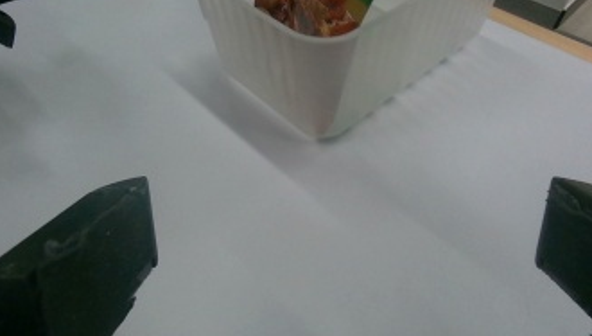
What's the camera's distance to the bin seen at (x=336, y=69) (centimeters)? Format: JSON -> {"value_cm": 21.7}
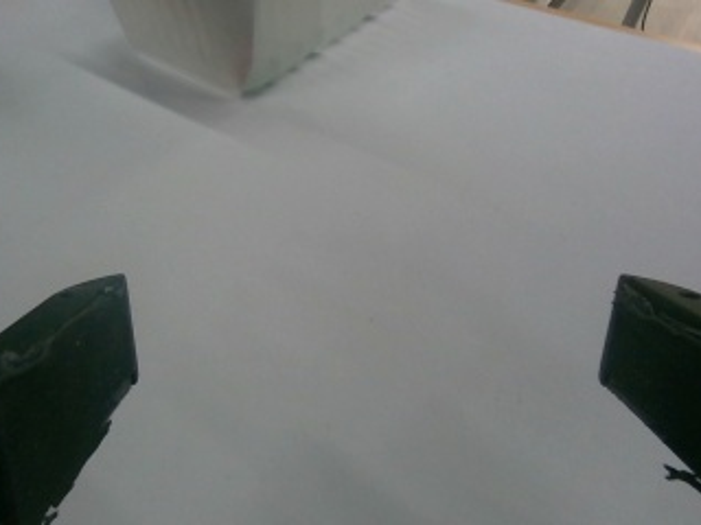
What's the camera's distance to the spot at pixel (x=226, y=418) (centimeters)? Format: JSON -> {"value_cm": 17.6}
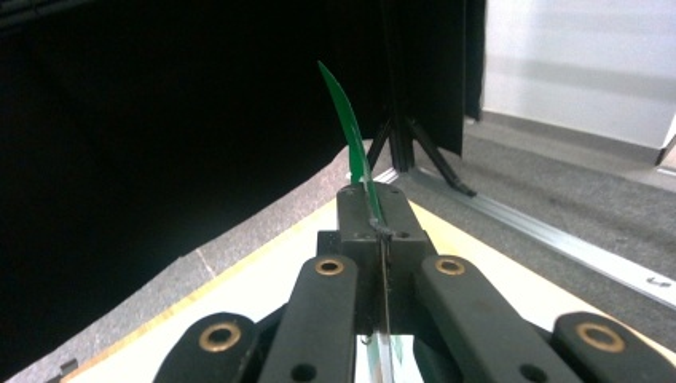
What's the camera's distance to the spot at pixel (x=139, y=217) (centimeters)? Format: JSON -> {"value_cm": 114.1}
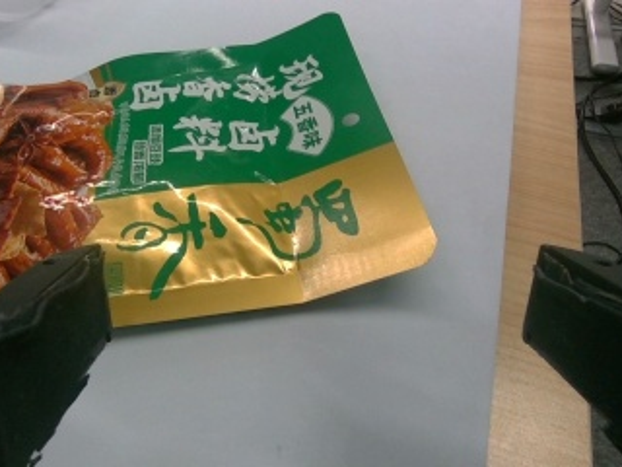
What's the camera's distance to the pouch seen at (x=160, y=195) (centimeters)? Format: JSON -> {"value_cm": 18.2}
